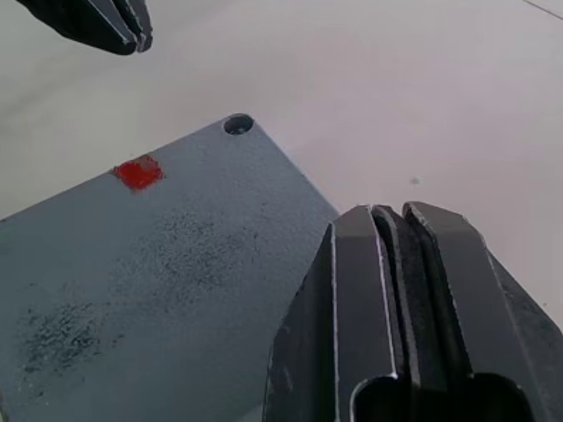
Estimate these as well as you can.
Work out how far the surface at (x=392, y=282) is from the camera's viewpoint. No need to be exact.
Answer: 69 millimeters
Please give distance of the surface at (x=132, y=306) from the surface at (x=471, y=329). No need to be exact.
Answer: 81 millimeters
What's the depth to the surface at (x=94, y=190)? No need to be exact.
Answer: 145 millimeters
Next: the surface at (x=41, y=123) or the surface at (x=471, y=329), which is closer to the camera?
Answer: the surface at (x=471, y=329)
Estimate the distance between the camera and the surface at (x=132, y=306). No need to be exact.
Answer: 122 millimeters
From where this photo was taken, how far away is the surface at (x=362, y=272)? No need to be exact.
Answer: 69 millimeters
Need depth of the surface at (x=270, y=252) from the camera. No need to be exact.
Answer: 129 millimeters
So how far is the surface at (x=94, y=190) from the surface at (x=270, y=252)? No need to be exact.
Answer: 50 millimeters
